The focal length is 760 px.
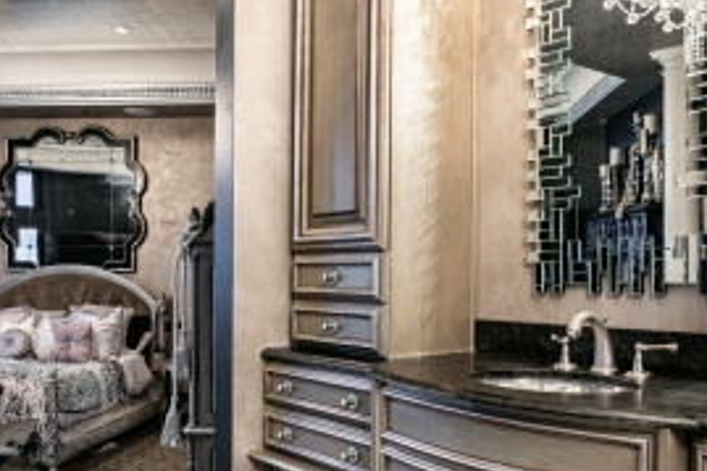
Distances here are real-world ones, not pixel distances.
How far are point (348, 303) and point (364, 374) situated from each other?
32cm

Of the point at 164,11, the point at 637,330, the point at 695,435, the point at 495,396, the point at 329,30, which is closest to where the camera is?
the point at 695,435

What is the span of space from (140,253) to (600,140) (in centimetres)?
613

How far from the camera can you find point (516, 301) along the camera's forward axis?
101 inches

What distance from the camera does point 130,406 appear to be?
6.69 metres

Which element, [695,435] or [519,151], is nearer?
[695,435]

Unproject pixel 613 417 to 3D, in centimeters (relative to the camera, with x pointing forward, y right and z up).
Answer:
(144, 50, -35)

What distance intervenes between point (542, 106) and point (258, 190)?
985 mm

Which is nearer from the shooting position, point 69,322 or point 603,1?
point 603,1

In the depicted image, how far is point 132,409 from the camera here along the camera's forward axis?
669cm

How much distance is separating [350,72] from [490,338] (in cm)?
101

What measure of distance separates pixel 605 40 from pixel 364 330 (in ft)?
3.75

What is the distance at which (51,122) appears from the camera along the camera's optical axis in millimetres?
8014

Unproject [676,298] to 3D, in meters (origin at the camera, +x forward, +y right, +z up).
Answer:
(2.12, 0.91, -0.18)

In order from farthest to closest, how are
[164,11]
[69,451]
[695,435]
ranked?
[164,11], [69,451], [695,435]

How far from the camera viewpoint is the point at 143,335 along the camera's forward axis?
24.3 feet

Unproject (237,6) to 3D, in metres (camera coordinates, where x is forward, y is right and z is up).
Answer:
(2.65, -0.39, 0.76)

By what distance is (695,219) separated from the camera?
2.09 metres

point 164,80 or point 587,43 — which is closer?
point 587,43

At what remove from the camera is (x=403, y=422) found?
77.9 inches

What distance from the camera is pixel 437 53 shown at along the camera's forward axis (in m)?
2.55

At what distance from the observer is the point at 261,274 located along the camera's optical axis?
264 cm

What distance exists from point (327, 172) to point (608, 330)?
1029mm
